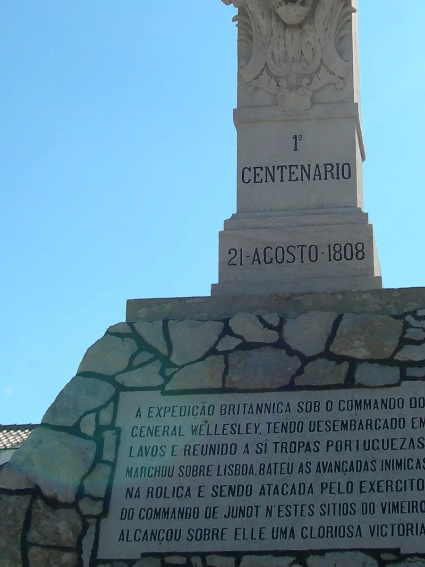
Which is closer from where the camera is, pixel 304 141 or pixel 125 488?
pixel 125 488

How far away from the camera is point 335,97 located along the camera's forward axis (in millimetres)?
8240

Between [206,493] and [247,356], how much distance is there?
894mm

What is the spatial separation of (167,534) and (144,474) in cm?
40

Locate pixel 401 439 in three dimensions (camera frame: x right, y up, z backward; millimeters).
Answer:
(1058, -869, -6611)

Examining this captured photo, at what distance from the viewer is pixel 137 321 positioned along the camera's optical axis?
756 centimetres

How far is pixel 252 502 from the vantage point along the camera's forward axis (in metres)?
6.60

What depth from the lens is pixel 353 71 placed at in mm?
8308

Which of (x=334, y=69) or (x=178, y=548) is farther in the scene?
(x=334, y=69)

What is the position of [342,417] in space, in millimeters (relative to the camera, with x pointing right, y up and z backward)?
(739, -760, -6717)

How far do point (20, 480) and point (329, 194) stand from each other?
2.81m

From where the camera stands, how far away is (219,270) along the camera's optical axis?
7.92 meters

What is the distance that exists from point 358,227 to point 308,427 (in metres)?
1.66

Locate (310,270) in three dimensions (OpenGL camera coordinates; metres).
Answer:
(0.65, 0.09, -7.79)

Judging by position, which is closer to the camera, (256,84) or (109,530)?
(109,530)

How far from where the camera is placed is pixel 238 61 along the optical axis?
8463 millimetres

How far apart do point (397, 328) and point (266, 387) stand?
87 centimetres

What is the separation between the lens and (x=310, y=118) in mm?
8202

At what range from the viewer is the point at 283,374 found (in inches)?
275

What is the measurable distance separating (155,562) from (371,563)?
1181 mm

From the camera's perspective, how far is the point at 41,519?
268 inches
